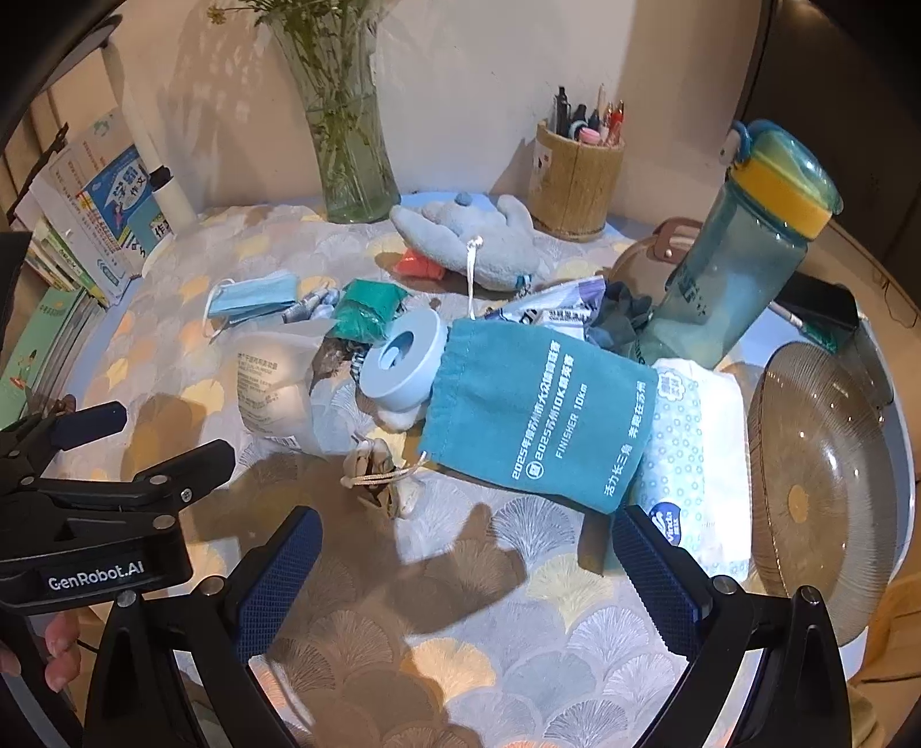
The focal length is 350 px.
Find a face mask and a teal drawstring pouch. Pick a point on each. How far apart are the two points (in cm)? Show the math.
Face mask: pixel (238, 302), depth: about 26.5 cm
Teal drawstring pouch: pixel (532, 408), depth: about 19.1 cm
Difference across the image: about 26.0 cm
Depth difference = 26.5 - 19.1 = 7.4 cm
Distance = sqrt(difference across the image^2 + depth difference^2) = sqrt(26.0^2 + 7.4^2) = 27.0 cm
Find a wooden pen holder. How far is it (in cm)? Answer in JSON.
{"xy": [574, 178], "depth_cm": 29.4}
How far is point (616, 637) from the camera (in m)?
0.175
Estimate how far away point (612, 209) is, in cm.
38.9
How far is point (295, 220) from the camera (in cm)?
37.4
